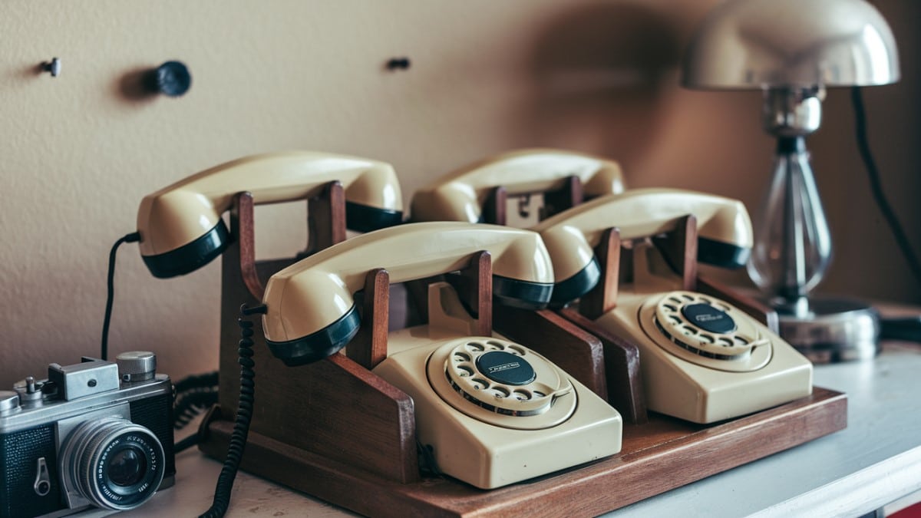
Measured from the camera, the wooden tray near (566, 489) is 99.4 centimeters away.
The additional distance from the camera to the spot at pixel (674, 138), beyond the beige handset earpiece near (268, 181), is 53.1 centimeters.
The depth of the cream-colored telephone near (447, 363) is 104.0 centimeters.
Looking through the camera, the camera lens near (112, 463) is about 100.3 centimeters away.
